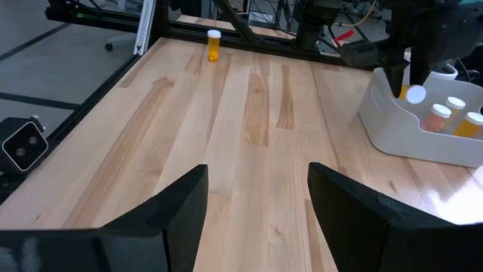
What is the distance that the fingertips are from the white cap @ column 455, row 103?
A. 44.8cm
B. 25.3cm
A

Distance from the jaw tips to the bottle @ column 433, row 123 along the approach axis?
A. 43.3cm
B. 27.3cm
B

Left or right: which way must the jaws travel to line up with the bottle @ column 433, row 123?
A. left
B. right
B

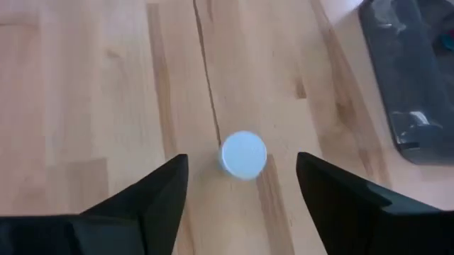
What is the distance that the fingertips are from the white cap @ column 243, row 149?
1.7cm

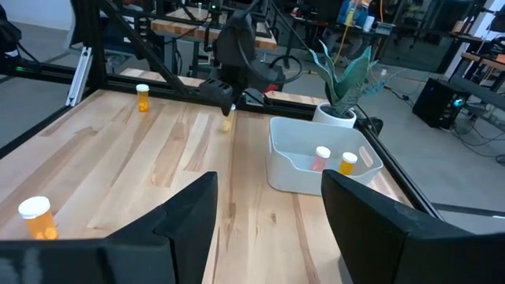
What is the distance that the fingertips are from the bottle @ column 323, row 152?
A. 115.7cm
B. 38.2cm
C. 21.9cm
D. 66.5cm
B

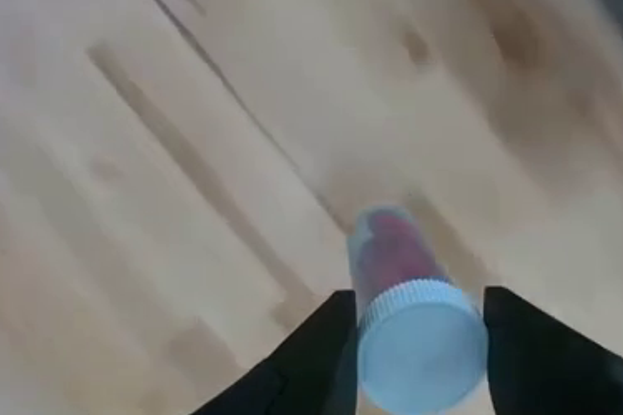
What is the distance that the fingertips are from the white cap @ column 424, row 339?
1.3cm

